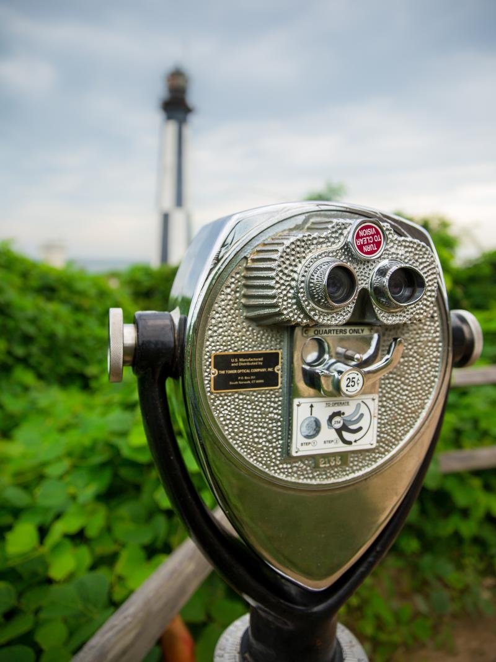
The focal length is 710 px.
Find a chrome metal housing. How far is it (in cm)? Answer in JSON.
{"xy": [260, 419], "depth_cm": 71.1}
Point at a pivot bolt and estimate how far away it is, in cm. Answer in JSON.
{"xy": [119, 344], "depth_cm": 69.5}
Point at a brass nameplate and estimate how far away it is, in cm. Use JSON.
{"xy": [245, 370], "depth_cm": 69.9}
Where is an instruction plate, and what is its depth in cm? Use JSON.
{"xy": [333, 425], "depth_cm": 73.9}
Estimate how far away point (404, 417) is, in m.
0.78
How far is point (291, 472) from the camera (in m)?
0.73
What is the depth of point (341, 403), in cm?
74.0
